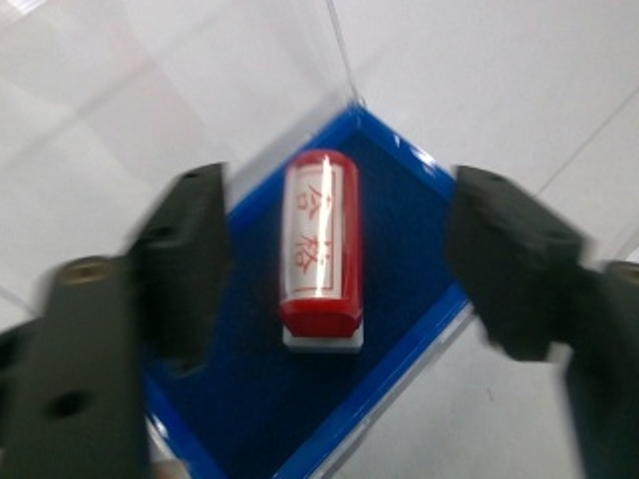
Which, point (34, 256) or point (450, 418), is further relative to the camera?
point (34, 256)

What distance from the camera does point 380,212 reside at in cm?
15.8

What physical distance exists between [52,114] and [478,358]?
208mm

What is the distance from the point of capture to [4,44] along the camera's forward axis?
0.213 m

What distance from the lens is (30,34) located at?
8.47 inches

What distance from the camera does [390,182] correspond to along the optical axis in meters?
0.162

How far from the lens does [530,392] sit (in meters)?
0.146

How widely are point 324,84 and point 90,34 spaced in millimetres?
122

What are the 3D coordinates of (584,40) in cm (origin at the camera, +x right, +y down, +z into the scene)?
(12.2, -9.2, 20.2)

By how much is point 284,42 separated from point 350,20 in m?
0.034

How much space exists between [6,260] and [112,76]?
9.6cm

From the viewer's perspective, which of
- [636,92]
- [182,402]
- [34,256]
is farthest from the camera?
[636,92]

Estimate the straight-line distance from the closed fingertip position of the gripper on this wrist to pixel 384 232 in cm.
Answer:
5.1

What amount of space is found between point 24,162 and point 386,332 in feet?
0.560

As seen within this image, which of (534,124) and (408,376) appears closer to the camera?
(408,376)

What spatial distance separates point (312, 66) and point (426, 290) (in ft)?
0.386

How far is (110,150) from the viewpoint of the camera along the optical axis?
0.187 meters

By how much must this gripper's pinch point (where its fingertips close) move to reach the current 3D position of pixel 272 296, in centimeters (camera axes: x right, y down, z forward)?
(-1.8, 2.4, 3.9)

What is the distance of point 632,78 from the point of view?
19.3 cm

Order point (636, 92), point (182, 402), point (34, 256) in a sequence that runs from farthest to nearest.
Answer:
point (636, 92)
point (34, 256)
point (182, 402)

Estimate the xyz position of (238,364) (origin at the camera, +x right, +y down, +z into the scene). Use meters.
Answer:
(-0.026, 0.040, 0.139)

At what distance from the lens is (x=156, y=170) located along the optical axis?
183 mm

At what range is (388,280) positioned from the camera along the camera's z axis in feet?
0.485

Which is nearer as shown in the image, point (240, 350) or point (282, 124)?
point (240, 350)

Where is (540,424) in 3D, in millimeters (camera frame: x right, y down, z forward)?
(72, 61, 143)

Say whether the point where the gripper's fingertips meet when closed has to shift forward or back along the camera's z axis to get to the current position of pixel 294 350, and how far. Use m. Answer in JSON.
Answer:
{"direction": "forward", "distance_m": 0.030}

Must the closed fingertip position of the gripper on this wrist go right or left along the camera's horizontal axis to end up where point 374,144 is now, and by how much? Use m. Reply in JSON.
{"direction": "right", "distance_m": 0.019}
